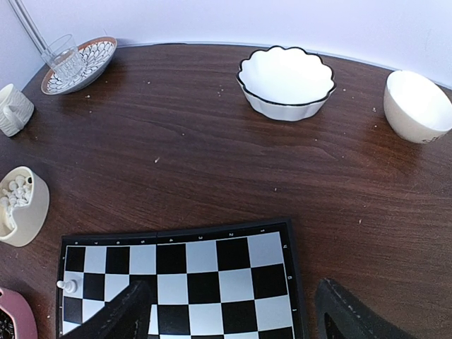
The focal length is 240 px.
| left-right and up-down from the tool axis to the white chessman | Left by 19.0cm and down by 12.6cm. |
| horizontal and vertical TCP correction for the scalloped white bowl @ (x=286, y=84) | Right by 8.5cm and up by 6.6cm. |
| required lateral move for the plain white cup @ (x=418, y=109) | Right. |
| sideways alignment to the board @ (x=224, y=282) | Left by 0.6cm. |
| distance from camera to the board @ (x=224, y=282) | 21.2cm. |
| remaining stroke from the jaw tips to the plain white cup @ (x=418, y=109) | 23.8cm. |
